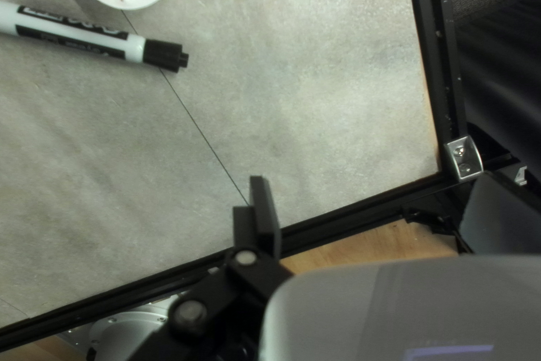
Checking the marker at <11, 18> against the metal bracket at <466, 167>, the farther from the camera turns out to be the metal bracket.
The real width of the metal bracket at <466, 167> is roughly 0.022 metres.
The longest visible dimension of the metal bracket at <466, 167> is 0.033 metres.
